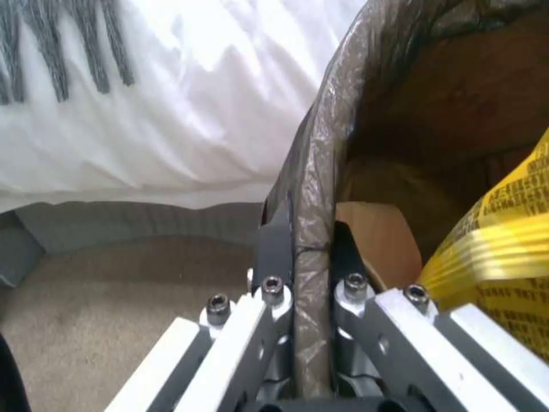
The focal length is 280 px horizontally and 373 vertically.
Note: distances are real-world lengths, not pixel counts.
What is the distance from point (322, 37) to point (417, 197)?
180mm

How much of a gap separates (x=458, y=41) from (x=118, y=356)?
671 mm

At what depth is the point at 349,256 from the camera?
11.3 centimetres

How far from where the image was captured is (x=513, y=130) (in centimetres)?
19.6

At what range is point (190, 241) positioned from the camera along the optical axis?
2.417ft

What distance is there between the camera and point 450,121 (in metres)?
0.20

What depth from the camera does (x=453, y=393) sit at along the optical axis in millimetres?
60

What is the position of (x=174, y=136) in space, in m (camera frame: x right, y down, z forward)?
(-0.143, -0.077, 0.403)

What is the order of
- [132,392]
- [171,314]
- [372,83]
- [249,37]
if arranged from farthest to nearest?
[171,314] > [249,37] > [372,83] > [132,392]

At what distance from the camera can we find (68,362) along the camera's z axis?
22.26 inches

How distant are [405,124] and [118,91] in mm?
358

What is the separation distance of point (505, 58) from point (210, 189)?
389 mm

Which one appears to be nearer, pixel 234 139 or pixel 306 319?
pixel 306 319

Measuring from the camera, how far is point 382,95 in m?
0.16

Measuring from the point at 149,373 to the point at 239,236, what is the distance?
0.63 meters

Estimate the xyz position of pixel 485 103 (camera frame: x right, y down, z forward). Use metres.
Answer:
(0.144, -0.053, 0.185)

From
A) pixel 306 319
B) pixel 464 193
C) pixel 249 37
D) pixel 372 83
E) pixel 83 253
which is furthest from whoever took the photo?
pixel 83 253

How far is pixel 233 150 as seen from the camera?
409 millimetres

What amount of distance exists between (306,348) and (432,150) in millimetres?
194

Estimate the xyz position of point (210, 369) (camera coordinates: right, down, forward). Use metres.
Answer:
(-0.016, 0.031, 0.072)

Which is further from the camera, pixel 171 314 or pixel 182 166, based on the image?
pixel 171 314

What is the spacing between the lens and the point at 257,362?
0.08 meters

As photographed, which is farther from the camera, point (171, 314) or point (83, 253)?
point (83, 253)
